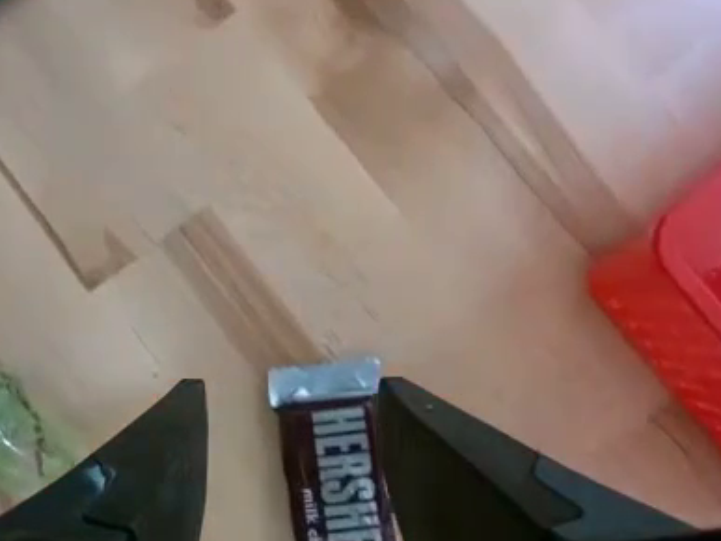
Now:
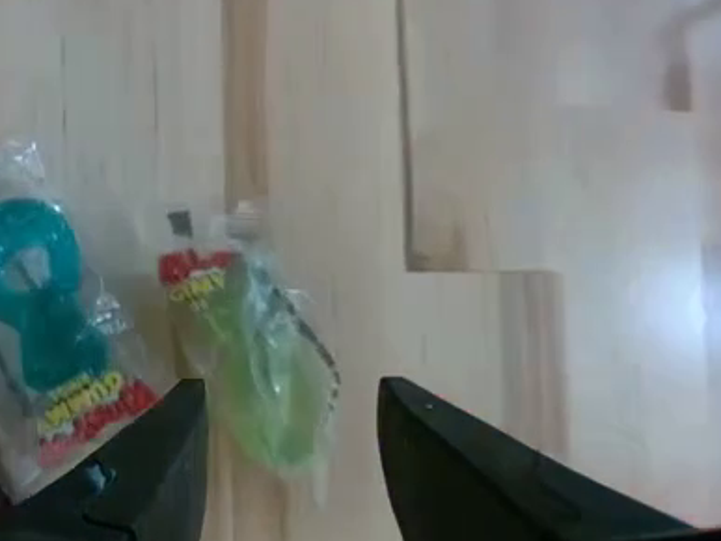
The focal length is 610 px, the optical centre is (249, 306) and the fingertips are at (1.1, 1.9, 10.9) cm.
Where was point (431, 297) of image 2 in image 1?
[119, 296]
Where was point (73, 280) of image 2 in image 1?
out of view
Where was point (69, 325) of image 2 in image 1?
out of view
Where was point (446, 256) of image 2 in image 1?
[110, 260]
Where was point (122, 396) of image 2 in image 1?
out of view
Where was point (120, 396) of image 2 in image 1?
out of view
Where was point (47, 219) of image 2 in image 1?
out of view
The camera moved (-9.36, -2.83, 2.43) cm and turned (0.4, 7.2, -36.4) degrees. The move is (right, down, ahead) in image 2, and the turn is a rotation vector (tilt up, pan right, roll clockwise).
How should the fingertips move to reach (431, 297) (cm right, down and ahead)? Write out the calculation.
Same point in image 1: (119, 296)
Lens distortion: small
With the camera's turn undone = (119, 296) rotated by (-0.4, -7.2, 36.4) degrees = (73, 198)
Disparity in x = 73 - 431 = -358 px
Pixels from centre = 73 - 249 = -176 px
Depth = (focal length * move right - pixels from centre * move ahead) / disparity = (610 * (-9.36) - (-176) * 2.43) / (-358) = (-5709.6 - (-427.68)) / (-358) = -5281.92 / (-358) = 14.8 cm
Right of the camera = (x - centre x) * depth / focal length = (431 - 249) * 14.8 / 610 = 4.4 cm
Down from the camera = (y - centre y) * depth / focal length = (297 - 306) * 14.8 / 610 = -0.2 cm
Offset = (right, down, depth) - fingertips = (4.4, -0.2, 14.8) - (1.1, 1.9, 10.9) = (3.3, -2.1, 3.9) cm
Is that point where the fingertips would close? no
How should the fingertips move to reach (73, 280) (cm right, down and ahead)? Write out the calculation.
Same point in image 1: out of view, so can't triangulate
Estimated depth ≈ 12.4 cm
Right of the camera = (x - centre x) * depth / focal length = (73 - 249) * 12.4 / 610 = -3.6 cm
Down from the camera = (y - centre y) * depth / focal length = (280 - 306) * 12.4 / 610 = -0.5 cm
Offset = (right, down, depth) - fingertips = (-3.6, -0.5, 12.4) - (1.1, 1.9, 10.9) = (-4.7, -2.4, 1.5) cm
Is that point where the fingertips would close? no
